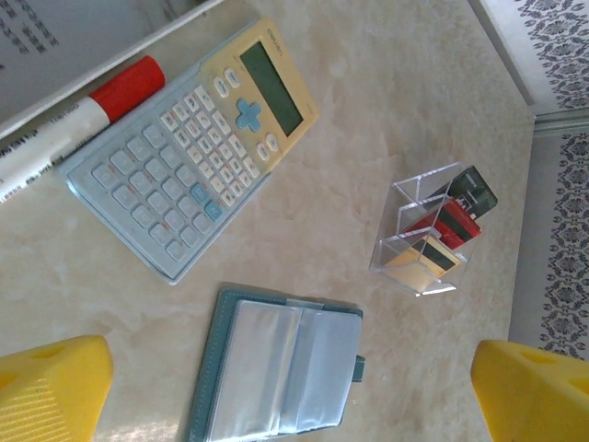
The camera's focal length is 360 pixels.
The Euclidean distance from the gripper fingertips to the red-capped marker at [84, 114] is fourteen centimetres.
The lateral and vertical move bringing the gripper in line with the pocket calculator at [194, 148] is five centimetres left and two centimetres up.
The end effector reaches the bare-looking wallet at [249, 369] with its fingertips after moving three centimetres left, thirteen centimetres down and eleven centimetres forward.
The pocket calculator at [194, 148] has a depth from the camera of twenty centimetres.
